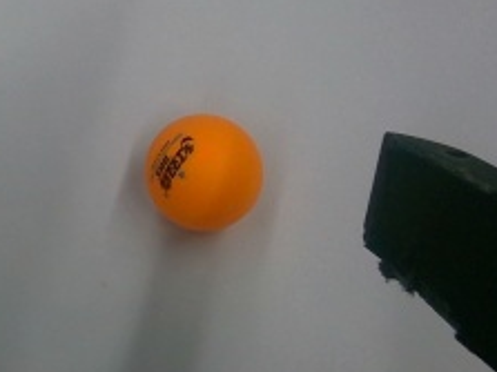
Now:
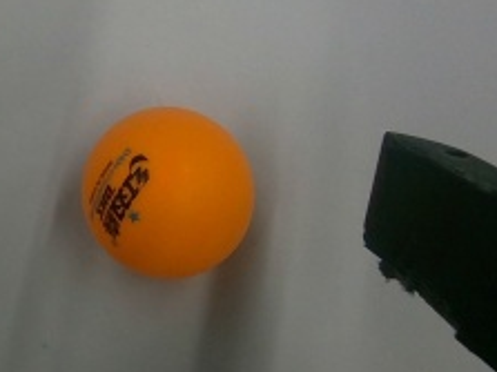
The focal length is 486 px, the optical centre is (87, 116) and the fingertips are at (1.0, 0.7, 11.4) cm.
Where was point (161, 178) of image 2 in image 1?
[202, 152]
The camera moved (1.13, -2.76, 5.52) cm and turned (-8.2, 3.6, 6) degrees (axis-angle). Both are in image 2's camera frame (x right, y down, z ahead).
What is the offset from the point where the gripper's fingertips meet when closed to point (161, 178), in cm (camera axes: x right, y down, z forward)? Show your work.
In image 1: (202, 152)
Lens distortion: small
Without the rotation = (202, 152) rotated by (8.2, -3.6, -6) degrees = (170, 72)
Disparity in y = 72 − 178 = -106 px
Pixels from centre = 72 − 116 = -44 px
Depth = (focal length × move down − pixels from centre × move ahead) ÷ disparity = (486 × (-2.76) − (-44) × 5.52) ÷ (-106) = (-1341.36 − (-242.88)) ÷ (-106) = -1098.48 ÷ (-106) = 10.4 cm
Right of the camera = (x − centre x) × depth ÷ focal length = (161 − 87) × 10.4 ÷ 486 = 1.6 cm
Down from the camera = (y − centre y) × depth ÷ focal length = (178 − 116) × 10.4 ÷ 486 = 1.3 cm
Offset = (right, down, depth) − fingertips = (1.6, 1.3, 10.4) − (1.0, 0.7, 11.4) = (0.6, 0.6, -1.0) cm
Is that point where the fingertips would close? yes
